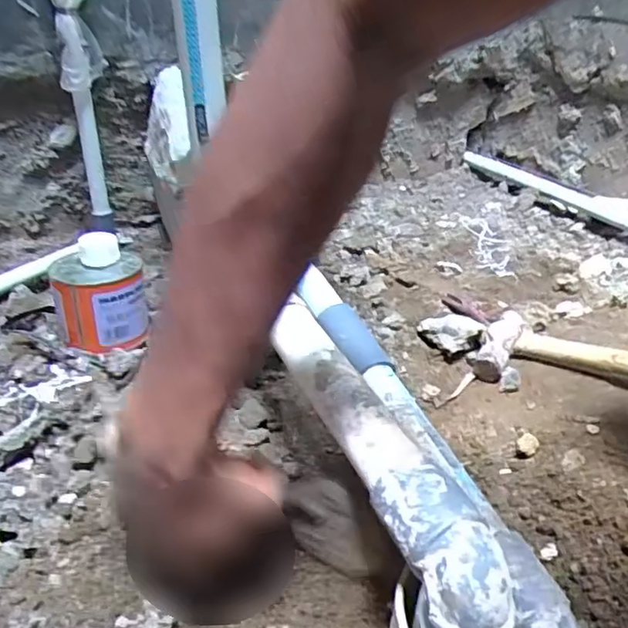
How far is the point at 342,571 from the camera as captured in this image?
0.47 metres

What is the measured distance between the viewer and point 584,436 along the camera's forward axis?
59.4cm

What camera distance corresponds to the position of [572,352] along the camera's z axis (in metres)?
0.67

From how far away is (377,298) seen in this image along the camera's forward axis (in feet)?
2.61

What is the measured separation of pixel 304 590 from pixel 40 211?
0.71 m

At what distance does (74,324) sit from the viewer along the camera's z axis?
0.68 metres

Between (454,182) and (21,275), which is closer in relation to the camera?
(21,275)

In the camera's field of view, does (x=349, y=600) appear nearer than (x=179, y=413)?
No

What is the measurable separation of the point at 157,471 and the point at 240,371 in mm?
73

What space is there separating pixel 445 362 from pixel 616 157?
541 mm

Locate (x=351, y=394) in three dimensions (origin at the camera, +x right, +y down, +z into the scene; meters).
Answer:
(0.026, 0.057, 0.423)

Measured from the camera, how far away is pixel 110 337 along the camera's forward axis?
671mm

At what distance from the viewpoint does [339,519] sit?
0.45 metres

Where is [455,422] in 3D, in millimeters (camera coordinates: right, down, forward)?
(150, 115, 636)

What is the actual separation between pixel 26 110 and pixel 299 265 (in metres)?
0.72

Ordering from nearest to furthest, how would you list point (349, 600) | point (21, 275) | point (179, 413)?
point (179, 413), point (349, 600), point (21, 275)

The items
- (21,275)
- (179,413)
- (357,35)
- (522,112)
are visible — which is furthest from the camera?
(522,112)

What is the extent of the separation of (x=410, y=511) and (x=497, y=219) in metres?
0.81

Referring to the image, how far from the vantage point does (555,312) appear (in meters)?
0.79

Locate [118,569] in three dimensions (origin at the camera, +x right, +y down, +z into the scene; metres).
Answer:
(-0.144, 0.188, 0.441)

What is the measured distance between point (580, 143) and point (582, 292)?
323 mm

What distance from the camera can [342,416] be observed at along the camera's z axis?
16.31 inches
